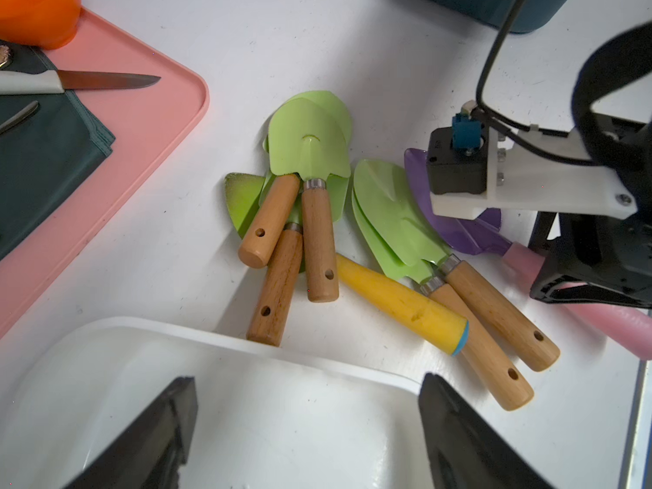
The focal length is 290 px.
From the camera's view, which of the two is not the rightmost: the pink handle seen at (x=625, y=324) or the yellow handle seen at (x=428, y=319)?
the yellow handle
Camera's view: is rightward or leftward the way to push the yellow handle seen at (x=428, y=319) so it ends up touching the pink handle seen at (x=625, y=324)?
rightward
